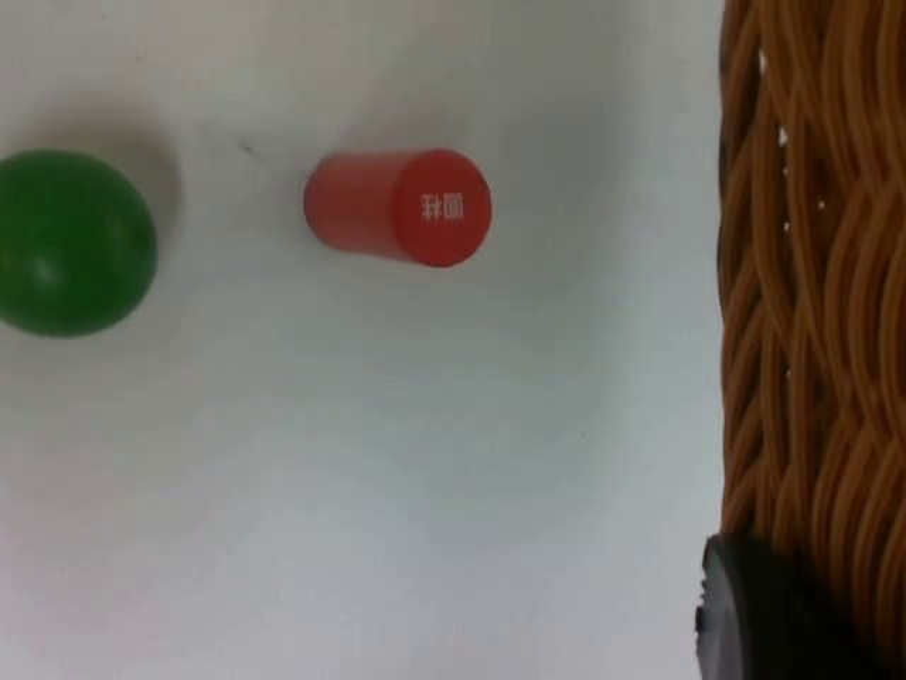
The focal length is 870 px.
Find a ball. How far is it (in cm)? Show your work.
Position in the image: (64, 241)
Edge pixels: (78, 153), (78, 335)
Apparent span = 335 - 153 = 182 px
Actual span ~ 4.2 cm
Depth = focal length * actual span / apparent span = 870 * 4.2 / 182 = 20.1 cm
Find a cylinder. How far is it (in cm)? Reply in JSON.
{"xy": [399, 208], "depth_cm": 21.4}
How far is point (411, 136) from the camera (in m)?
0.276
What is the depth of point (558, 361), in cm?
31.8
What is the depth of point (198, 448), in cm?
25.7
